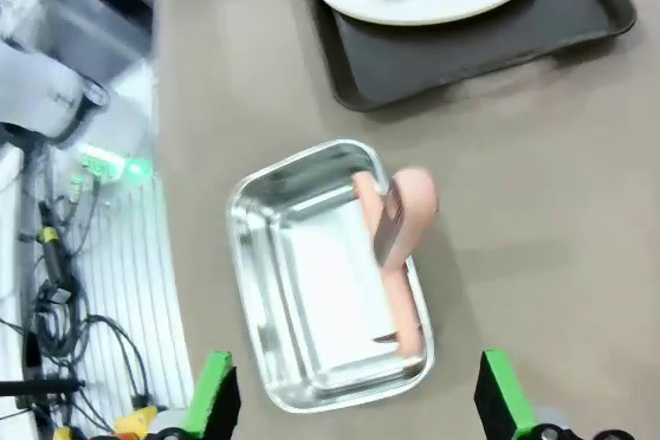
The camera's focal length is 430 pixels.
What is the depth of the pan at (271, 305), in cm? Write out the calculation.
Actual size ≈ 18.7 cm
Opposite edges: (292, 155), (360, 403)
Size in pixels = sqrt((360 - 292)^2 + (403 - 155)^2) = 257 px
Depth = focal length * actual size / size in pixels = 430 * 18.7 / 257 = 31.3 cm
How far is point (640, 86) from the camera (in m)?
0.295
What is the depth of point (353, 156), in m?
0.323
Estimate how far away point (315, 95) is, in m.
0.388
